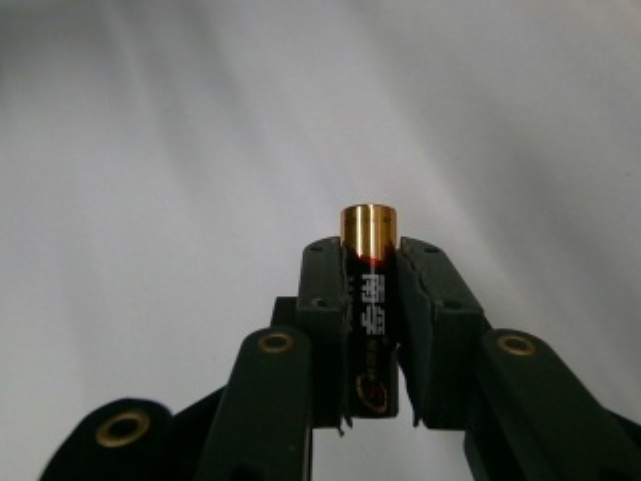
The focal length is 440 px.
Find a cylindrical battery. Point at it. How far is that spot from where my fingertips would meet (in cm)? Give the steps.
Where the fingertips would meet: pixel (360, 265), depth ≈ 11.2 cm
Cylindrical battery: pixel (369, 221), depth ≈ 9.8 cm
Forward = object depth − fingertip depth = 9.8 − 11.2 = -1.4 cm
Right of the fingertips ≈ 0.1 cm
Down from the fingertips ≈ -1.1 cm
Distance = √(forward² + right² + down²) = √((-1.4)² + 0.1² + (-1.1)²) = 1.8 cm
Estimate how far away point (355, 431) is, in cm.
14.1
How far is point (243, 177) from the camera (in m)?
0.18
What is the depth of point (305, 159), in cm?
18.0
